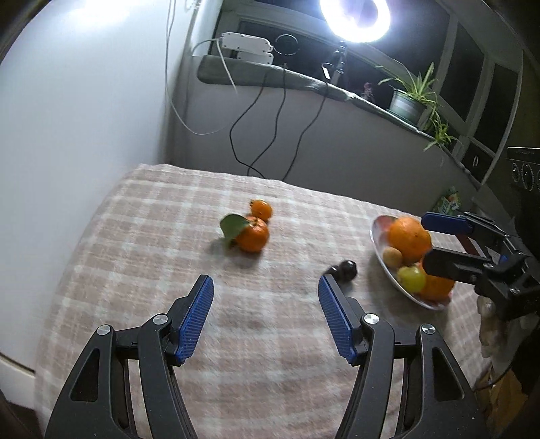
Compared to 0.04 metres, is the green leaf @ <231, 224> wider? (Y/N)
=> N
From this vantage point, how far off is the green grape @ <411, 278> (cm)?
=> roughly 19.2 centimetres
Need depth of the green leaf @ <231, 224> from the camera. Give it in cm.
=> roughly 20.7 centimetres
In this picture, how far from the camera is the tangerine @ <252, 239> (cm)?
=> roughly 21.1 centimetres
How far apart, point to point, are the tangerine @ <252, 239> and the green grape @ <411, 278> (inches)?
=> roughly 7.4 inches
